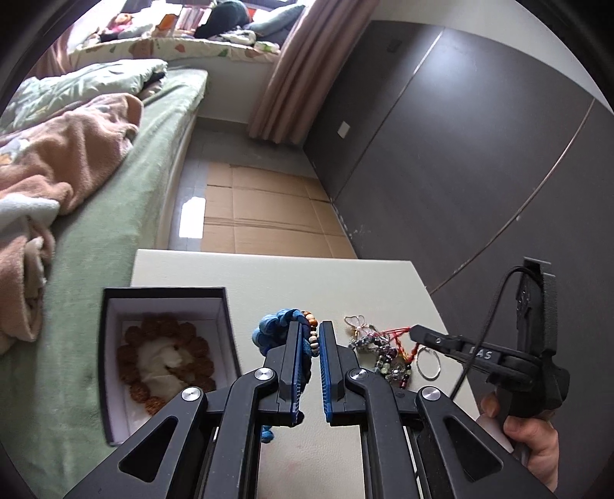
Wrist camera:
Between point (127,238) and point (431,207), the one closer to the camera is point (127,238).
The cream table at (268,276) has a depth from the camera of 0.275 m.
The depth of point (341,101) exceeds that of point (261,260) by 0.916 m.
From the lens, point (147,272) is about 0.208 m away.
